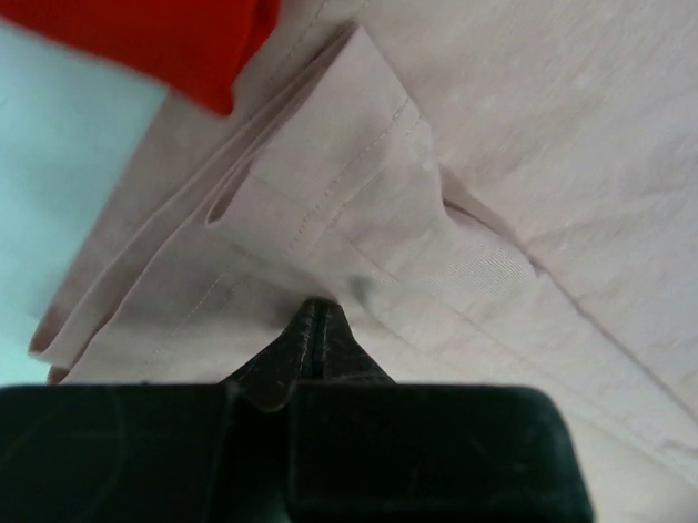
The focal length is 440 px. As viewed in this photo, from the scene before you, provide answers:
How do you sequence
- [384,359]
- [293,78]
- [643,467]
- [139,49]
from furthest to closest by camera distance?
[643,467]
[384,359]
[293,78]
[139,49]

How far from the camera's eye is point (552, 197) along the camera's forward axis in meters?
0.14

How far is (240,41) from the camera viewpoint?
80 millimetres

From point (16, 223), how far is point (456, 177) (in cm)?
12.7

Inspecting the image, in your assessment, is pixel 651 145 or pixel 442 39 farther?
pixel 651 145

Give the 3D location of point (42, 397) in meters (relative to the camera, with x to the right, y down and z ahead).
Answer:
(-0.024, 0.011, 0.034)

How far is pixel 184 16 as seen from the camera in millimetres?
75

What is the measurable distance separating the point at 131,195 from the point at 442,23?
9.4 cm

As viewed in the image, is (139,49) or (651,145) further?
(651,145)

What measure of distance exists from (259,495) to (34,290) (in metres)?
0.11

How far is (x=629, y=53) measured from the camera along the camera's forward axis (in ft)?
0.40

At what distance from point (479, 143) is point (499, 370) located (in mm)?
104

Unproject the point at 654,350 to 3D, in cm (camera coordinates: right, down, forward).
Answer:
(13.8, 4.0, 19.7)

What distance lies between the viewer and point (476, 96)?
0.397 ft

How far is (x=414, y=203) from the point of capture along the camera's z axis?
129 mm

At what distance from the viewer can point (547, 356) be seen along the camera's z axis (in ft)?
0.61

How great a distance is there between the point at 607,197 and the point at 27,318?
0.19 meters

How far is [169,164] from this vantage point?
0.383 ft

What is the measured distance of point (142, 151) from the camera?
0.11m

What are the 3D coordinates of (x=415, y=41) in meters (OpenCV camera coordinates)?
(0.017, -0.056, 0.110)

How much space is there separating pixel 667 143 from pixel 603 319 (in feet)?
0.25

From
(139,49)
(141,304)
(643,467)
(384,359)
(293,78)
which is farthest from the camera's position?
(643,467)

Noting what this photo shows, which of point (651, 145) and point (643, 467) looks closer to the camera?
point (651, 145)
